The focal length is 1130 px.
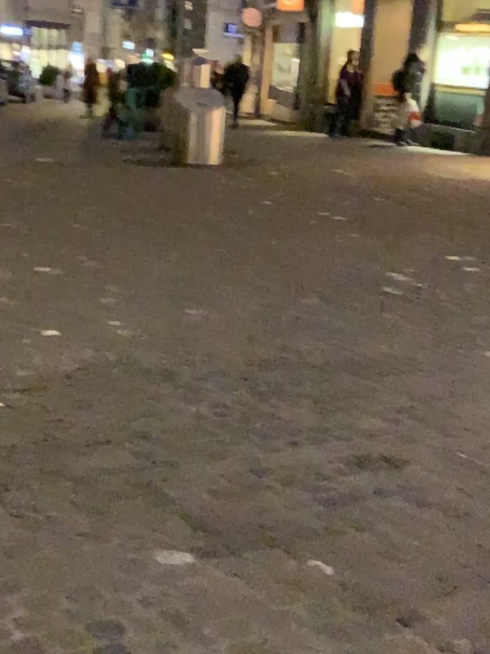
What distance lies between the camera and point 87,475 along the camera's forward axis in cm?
345

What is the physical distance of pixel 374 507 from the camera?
10.8 feet

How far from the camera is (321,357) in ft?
15.9

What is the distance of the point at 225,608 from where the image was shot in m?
2.66

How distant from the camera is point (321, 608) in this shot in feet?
8.81

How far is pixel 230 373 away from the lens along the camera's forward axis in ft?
15.0

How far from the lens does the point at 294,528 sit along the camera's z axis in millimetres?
3123
